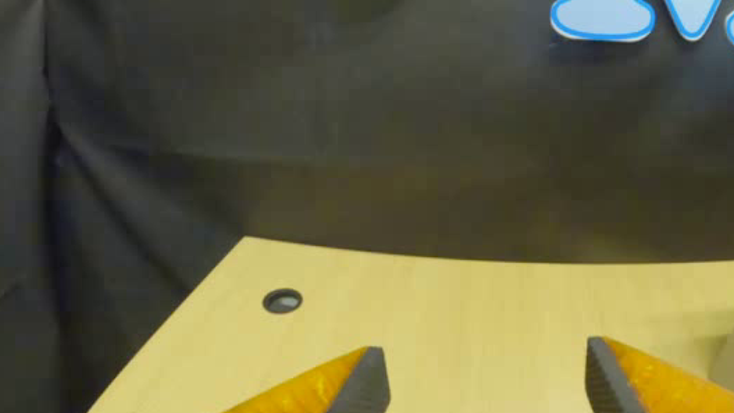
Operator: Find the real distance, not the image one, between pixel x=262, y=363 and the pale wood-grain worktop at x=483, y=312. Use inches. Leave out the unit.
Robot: 11.2
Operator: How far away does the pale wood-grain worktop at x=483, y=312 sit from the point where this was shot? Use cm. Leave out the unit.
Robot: 54.3
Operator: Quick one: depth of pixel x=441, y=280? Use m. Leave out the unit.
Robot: 0.613
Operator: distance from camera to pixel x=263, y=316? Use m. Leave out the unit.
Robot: 0.572
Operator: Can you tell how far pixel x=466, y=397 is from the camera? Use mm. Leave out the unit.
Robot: 426
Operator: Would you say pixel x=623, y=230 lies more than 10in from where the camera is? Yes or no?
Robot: yes
